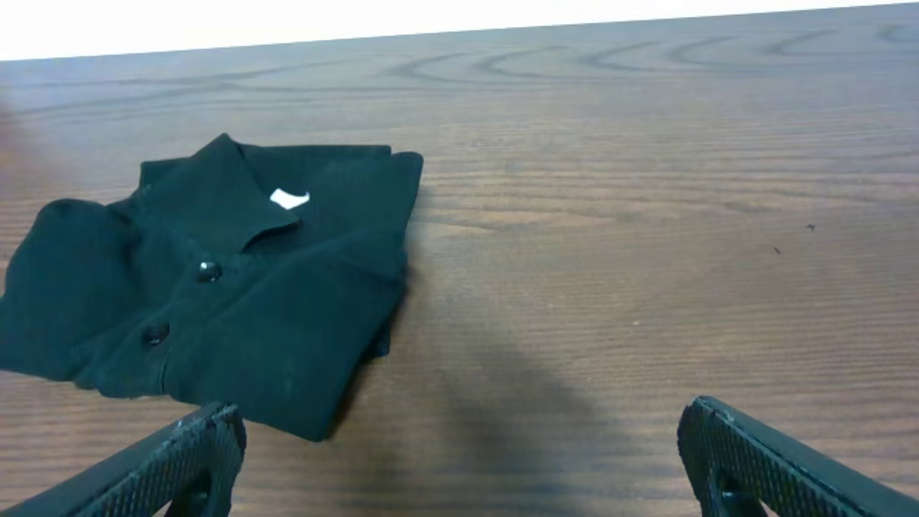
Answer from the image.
[request] How far does the hand have to reach forward to get level with the tag seen at (282, 198)? [cm] Roughly is fine. Number only.
[reply] 23
[request] How far forward is the black T-shirt seen at (203, 295), measured from the fingertips along where the gripper points? [cm] Roughly is fine. Number only.
[reply] 12
[request] The gripper needs to line up with the black T-shirt seen at (203, 295); what side-to-side move does that take? [cm] Roughly is fine. Number only. Use signs: + is right.
[reply] -13
[request] Camera view: the tag seen at (282, 198) left or right of the gripper?
[reply] left
